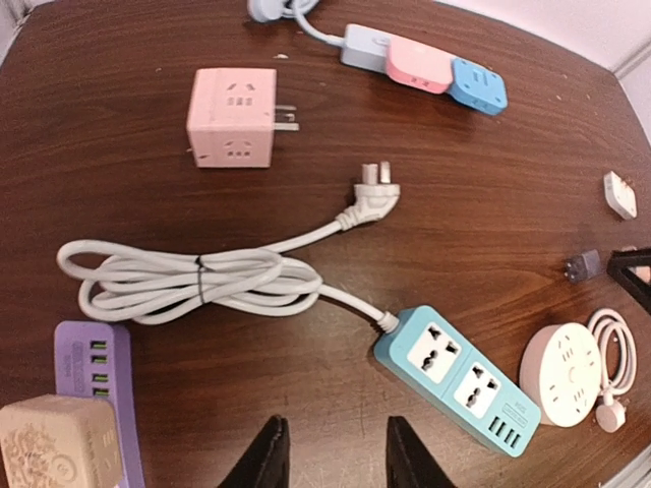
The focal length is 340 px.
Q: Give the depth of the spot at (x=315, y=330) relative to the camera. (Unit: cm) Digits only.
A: 24.8
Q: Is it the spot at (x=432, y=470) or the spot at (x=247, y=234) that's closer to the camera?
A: spot at (x=432, y=470)
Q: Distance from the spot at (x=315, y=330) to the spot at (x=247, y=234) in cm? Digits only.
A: 8.9
